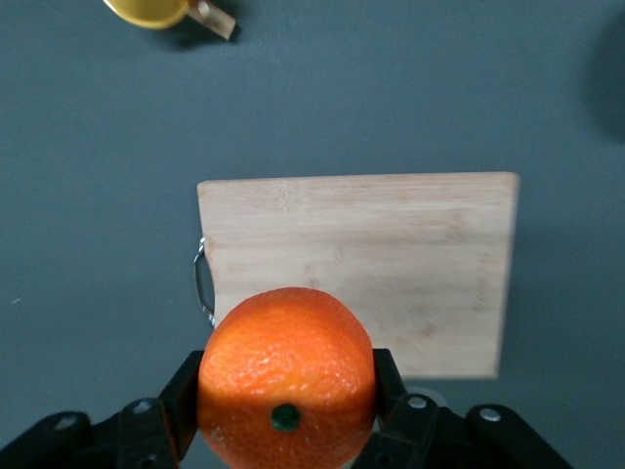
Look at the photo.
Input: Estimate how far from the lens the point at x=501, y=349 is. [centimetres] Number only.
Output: 44.1
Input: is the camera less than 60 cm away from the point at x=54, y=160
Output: Yep.
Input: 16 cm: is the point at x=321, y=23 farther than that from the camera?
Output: Yep.
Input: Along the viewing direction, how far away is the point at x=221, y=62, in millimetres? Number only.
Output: 377
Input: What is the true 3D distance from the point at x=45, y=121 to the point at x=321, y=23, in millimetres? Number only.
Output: 310
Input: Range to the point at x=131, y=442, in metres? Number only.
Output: 0.094
